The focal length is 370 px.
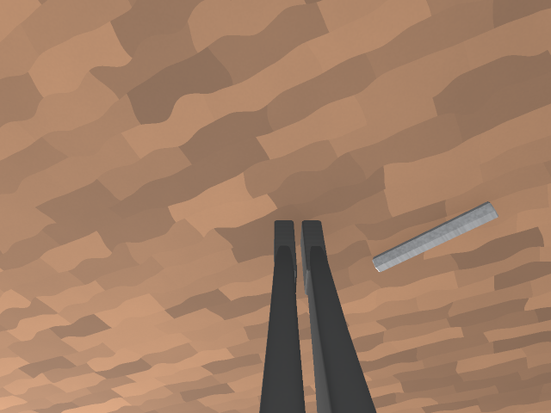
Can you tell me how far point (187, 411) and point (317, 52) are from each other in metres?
0.24

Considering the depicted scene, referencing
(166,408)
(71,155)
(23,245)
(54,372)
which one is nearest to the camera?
(71,155)

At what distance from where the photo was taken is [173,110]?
126 millimetres

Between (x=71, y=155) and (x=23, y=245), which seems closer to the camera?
(x=71, y=155)

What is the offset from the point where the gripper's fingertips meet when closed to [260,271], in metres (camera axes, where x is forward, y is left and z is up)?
(0.019, 0.016, -0.019)

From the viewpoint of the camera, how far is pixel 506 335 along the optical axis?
0.19 m

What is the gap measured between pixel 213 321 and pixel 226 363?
39mm

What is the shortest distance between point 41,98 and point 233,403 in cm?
20.9

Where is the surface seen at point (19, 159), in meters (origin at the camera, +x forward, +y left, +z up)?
(0.139, 0.096, 0.018)

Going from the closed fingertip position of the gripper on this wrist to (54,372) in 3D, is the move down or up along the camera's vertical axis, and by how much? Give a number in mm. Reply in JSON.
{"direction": "down", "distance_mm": 91}

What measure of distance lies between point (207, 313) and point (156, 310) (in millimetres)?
26

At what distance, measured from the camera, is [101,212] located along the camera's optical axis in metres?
0.15

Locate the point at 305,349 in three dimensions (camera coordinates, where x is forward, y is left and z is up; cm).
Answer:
(20.4, -1.6, -7.9)

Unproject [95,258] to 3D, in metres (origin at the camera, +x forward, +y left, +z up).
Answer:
(0.168, 0.082, -0.024)

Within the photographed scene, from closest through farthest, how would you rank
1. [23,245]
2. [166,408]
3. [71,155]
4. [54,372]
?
[71,155]
[23,245]
[54,372]
[166,408]

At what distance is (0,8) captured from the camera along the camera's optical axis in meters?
0.11

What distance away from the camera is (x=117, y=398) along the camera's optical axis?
0.24m

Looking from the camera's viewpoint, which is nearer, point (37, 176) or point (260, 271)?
point (37, 176)

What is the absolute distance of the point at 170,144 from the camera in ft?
0.44

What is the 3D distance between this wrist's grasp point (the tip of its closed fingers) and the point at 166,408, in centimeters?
17.8

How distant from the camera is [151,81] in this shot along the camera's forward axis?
0.394ft

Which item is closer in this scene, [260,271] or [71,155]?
[71,155]

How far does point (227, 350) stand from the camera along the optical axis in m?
0.21

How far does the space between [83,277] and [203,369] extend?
9.0 cm

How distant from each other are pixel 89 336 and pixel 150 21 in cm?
17.1

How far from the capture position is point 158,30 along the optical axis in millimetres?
111
